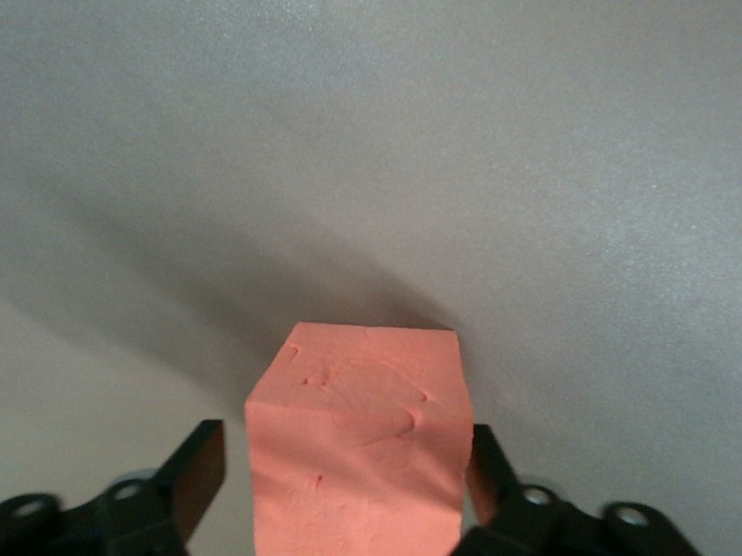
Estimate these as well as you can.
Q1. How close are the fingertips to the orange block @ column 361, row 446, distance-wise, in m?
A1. roughly 0.055 metres

